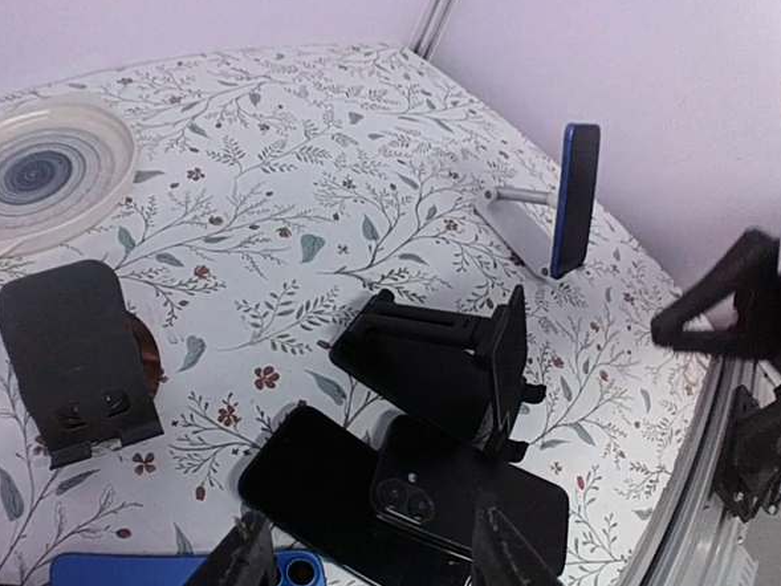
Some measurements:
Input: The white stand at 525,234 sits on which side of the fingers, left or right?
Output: Right.
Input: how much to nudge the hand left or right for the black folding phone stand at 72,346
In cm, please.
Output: 14.9 cm left.
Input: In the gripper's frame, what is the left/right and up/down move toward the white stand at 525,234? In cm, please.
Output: 16.1 cm right and 4.3 cm down.
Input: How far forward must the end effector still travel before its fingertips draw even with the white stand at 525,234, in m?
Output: Approximately 0.385 m.
